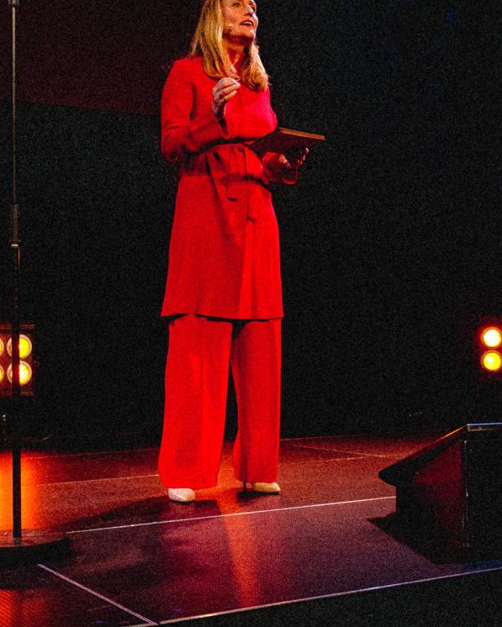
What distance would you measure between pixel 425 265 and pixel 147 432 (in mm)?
1579

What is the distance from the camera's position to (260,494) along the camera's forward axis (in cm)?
264

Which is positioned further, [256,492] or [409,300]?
[409,300]

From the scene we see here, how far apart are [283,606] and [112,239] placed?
2.64 m

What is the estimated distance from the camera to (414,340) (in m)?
4.57

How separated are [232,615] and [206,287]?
1.17 m

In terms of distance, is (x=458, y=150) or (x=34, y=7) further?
(x=458, y=150)

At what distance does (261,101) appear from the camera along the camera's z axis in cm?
264

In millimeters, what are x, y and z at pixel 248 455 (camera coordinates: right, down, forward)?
(-8, 395, 2633)

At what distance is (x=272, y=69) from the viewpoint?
4.29m

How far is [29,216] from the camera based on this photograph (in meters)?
3.77

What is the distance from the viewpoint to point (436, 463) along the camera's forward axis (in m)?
1.96

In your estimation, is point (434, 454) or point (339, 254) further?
point (339, 254)

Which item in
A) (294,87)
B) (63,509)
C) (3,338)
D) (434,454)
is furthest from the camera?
(294,87)

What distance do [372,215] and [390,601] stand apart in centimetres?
303

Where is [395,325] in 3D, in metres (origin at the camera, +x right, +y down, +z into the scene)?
(0.70, 0.06, 4.54)

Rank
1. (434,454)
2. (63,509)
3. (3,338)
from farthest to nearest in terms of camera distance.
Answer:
1. (3,338)
2. (63,509)
3. (434,454)

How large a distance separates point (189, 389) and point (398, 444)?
163 centimetres

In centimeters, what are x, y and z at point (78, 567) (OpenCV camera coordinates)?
(-33, 48, 180)

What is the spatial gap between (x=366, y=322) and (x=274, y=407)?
197 cm

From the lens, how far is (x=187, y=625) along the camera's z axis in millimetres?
1415

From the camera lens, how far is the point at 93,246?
3.92 meters

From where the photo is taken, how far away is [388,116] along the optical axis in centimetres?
452
